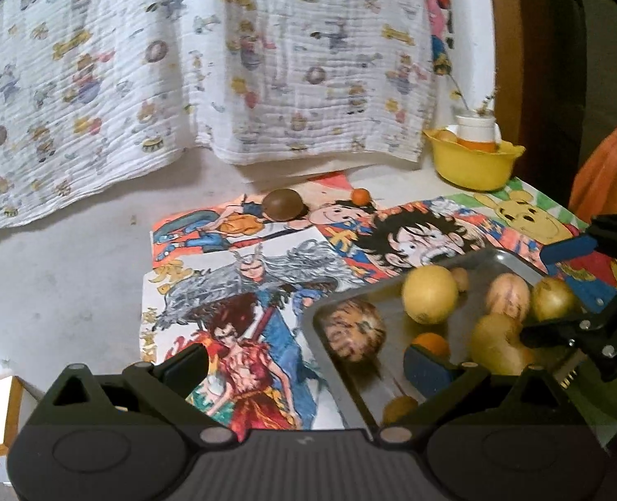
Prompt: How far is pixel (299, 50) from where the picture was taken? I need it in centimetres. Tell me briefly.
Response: Pixel (299, 50) appears at a camera distance of 42.9 centimetres.

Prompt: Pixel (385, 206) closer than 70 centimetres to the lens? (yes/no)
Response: Yes.

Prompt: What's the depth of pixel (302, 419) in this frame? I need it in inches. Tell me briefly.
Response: In camera coordinates, pixel (302, 419) has a depth of 8.4 inches.

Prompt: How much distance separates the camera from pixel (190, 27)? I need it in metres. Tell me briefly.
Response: The depth of pixel (190, 27) is 0.338 metres.

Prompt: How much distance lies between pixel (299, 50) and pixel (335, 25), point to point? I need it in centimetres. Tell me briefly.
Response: As the crow flies, pixel (299, 50) to pixel (335, 25) is 8.5 centimetres.

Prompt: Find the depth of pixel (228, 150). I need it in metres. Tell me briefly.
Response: Relative to the camera, pixel (228, 150) sits at a depth of 0.429 metres.

